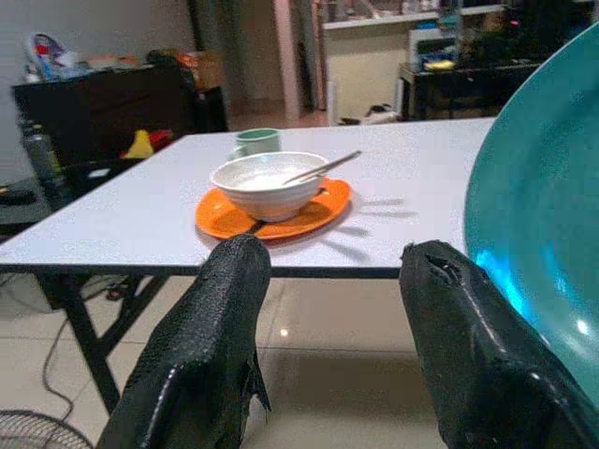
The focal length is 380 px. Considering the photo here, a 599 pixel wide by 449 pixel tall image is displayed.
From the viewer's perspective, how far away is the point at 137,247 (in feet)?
1.639

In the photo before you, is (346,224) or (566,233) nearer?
(566,233)

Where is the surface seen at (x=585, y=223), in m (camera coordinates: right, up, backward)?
(0.128, 0.001, -0.173)

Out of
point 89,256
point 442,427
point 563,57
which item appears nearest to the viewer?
point 442,427

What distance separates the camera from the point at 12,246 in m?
0.538

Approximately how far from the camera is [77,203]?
0.674 metres

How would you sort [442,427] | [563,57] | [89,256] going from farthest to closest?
[89,256], [563,57], [442,427]

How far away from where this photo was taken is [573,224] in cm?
17.6

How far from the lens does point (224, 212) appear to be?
21.54 inches

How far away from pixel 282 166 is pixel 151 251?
218 millimetres

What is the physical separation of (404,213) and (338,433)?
70.7 cm

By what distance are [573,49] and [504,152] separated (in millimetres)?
50

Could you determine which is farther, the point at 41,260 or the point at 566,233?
the point at 41,260

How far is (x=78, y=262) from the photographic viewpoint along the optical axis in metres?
0.480

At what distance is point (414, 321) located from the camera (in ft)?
0.306

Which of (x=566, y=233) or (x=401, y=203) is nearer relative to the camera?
(x=566, y=233)

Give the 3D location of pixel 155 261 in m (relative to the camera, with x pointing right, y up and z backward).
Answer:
(-0.180, -0.044, -0.463)

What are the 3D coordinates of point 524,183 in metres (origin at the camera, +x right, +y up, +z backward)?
(0.108, 0.020, -0.185)

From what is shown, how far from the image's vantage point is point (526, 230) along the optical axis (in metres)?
0.185

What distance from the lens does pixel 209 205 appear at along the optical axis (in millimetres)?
562

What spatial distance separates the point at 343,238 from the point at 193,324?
0.413 meters

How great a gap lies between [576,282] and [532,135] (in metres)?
0.071

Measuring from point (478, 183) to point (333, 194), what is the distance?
384 mm
